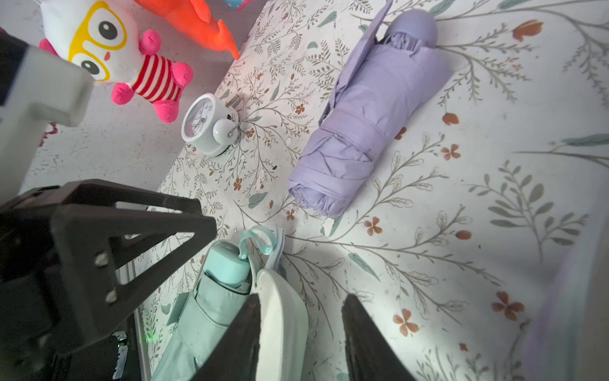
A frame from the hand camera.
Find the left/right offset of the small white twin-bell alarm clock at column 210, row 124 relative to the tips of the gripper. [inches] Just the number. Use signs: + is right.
-5.3
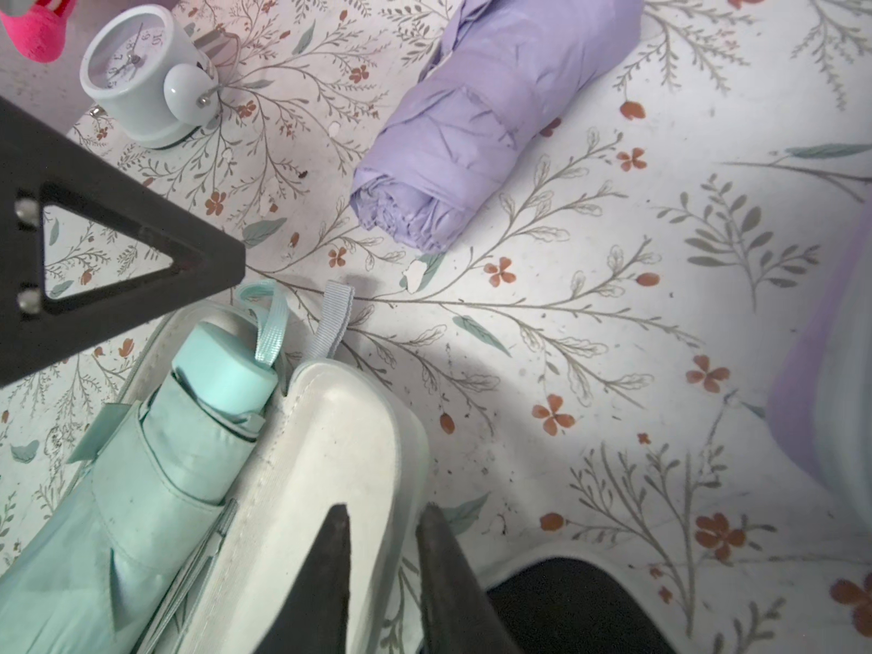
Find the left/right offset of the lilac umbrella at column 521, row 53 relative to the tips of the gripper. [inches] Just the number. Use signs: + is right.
2.2
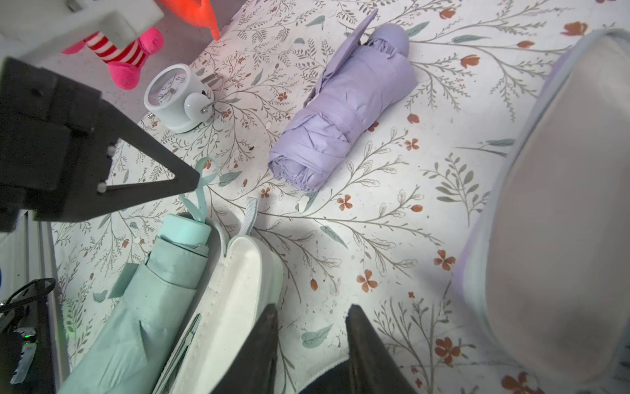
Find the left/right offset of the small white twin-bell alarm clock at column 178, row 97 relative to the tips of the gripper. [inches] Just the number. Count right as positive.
-7.2
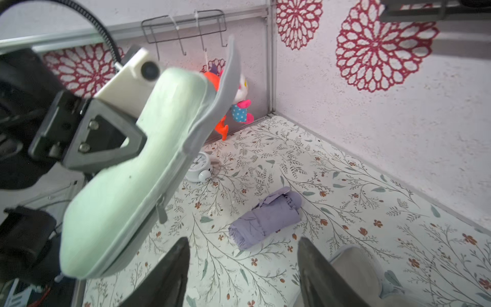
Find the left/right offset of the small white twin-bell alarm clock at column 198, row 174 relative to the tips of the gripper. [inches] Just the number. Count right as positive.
-5.2
